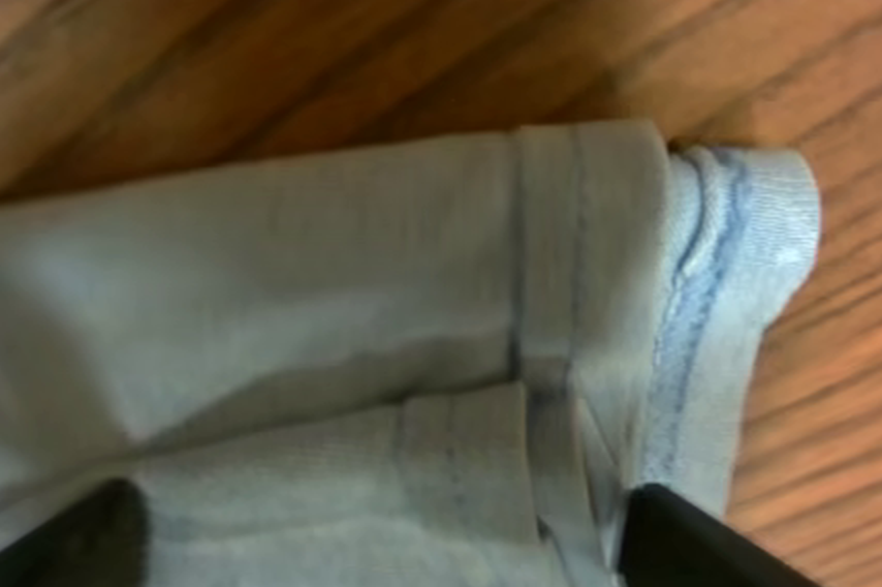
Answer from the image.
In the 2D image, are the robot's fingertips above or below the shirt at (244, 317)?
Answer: below
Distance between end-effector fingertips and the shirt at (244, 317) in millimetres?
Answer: 35 mm
